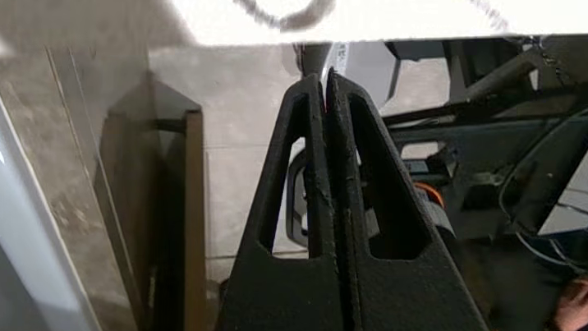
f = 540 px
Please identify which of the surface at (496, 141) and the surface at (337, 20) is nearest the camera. The surface at (337, 20)
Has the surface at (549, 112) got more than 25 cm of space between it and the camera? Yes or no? Yes
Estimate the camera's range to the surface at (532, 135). 40.1 cm
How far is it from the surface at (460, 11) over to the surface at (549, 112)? 21.4 cm
